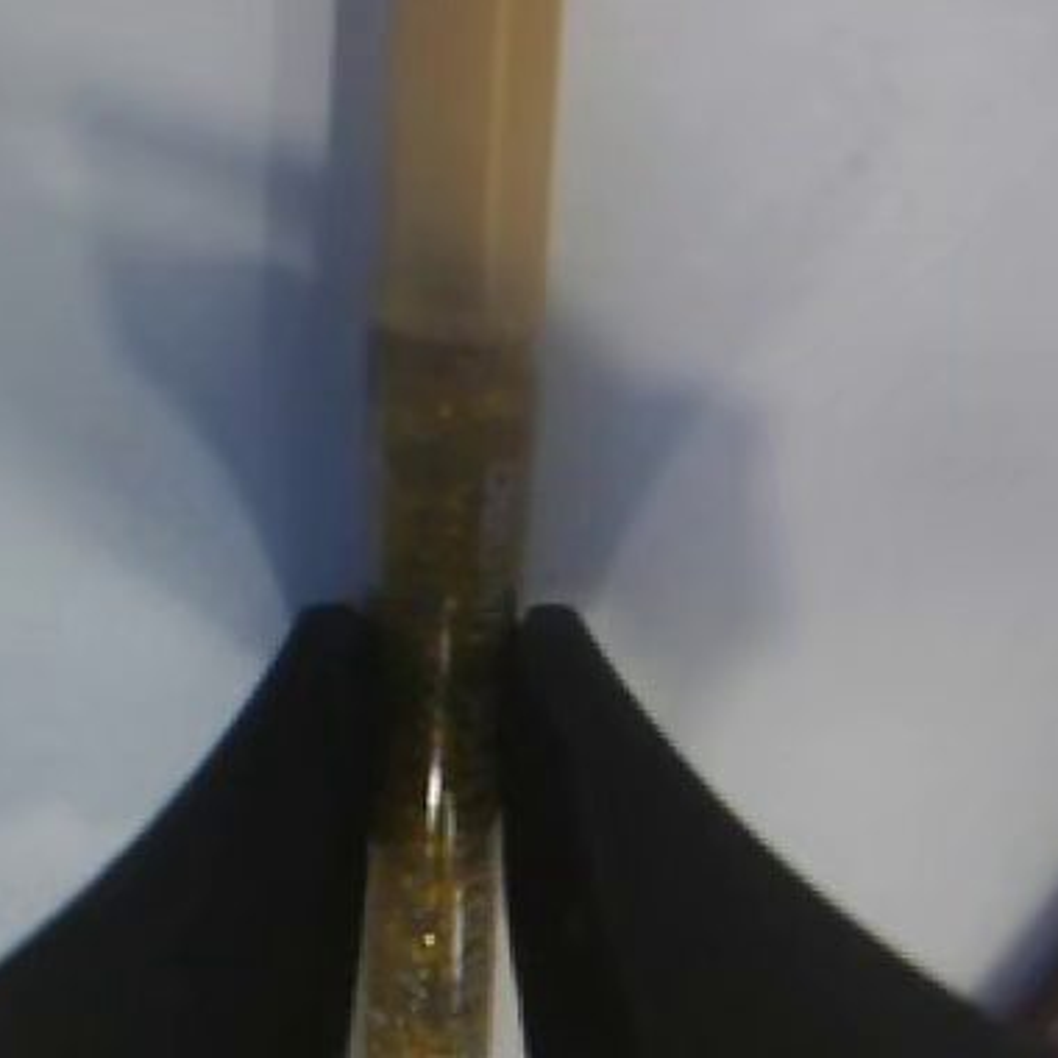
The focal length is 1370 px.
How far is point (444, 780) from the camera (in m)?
0.110
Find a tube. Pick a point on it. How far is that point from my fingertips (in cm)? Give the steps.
Where the fingertips would meet: at (439, 704), depth ≈ 12.0 cm
Tube: at (466, 277), depth ≈ 10.3 cm
Forward = object depth − fingertip depth = 10.3 − 12.0 = -1.7 cm
Right of the fingertips ≈ 0.2 cm
Down from the fingertips ≈ -3.7 cm
Distance = √(forward² + right² + down²) = √((-1.7)² + 0.2² + (-3.7)²) = 4.1 cm
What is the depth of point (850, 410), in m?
0.119
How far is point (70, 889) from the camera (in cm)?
12.9
